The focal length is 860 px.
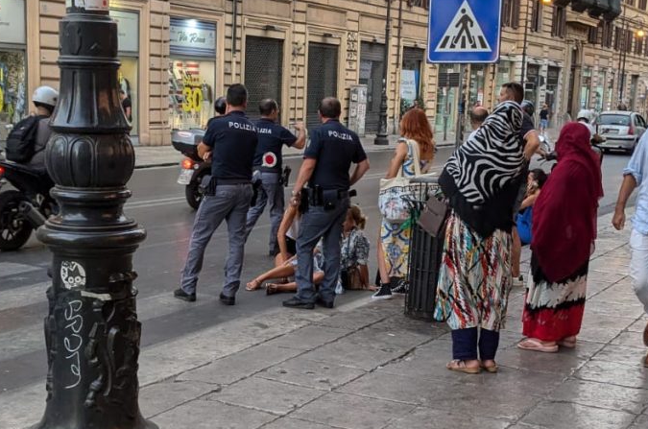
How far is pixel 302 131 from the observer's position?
949 centimetres

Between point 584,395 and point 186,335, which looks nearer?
point 584,395

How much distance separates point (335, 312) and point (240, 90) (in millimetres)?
2156

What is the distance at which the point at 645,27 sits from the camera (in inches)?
2849

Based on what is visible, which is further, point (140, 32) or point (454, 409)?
point (140, 32)

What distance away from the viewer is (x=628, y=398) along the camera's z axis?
5.15 meters

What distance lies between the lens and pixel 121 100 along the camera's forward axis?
11.1 feet

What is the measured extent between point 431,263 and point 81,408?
4.04 metres

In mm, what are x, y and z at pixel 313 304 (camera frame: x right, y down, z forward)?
(-91, 762, 7256)

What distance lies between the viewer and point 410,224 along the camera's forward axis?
7.65 m

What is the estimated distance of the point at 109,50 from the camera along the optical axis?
319 centimetres

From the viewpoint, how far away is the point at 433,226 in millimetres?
6456

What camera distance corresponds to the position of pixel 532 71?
170 feet

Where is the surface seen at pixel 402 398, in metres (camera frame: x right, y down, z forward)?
(0.45, 1.06, 4.98)

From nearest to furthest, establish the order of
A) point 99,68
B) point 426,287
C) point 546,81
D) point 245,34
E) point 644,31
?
point 99,68 → point 426,287 → point 245,34 → point 546,81 → point 644,31

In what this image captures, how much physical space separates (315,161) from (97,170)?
4036 millimetres

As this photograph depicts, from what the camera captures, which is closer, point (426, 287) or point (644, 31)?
point (426, 287)

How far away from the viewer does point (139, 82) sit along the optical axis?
2473 centimetres

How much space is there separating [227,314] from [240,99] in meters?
1.93

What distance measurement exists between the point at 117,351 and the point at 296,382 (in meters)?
2.16

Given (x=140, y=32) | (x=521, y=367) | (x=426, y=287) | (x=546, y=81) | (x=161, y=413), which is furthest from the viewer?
(x=546, y=81)

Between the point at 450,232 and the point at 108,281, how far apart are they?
2.88 metres

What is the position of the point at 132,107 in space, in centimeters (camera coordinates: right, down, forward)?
(-556, -311, 2453)
